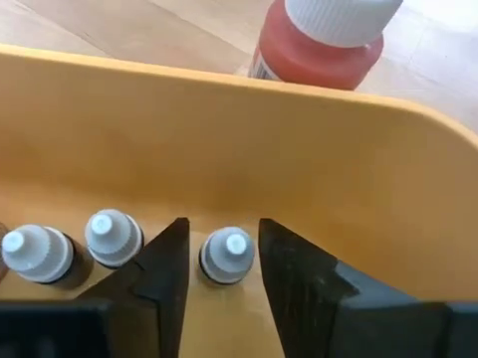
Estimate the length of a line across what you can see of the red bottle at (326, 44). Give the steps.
Physical size ≈ 3.4 cm
Edge pixels: (258, 44), (382, 44)
Size in pixels = 382 - 258 = 124 px
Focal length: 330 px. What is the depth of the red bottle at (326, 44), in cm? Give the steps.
Depth = focal length × physical size / size in pixels = 330 × 3.4 / 124 = 9.0 cm
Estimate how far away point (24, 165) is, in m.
0.128
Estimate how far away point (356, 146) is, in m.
0.092
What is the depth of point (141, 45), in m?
0.188
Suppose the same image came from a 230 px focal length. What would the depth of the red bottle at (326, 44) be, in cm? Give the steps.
Depth = focal length × physical size / size in pixels = 230 × 3.4 / 124 = 6.3 cm
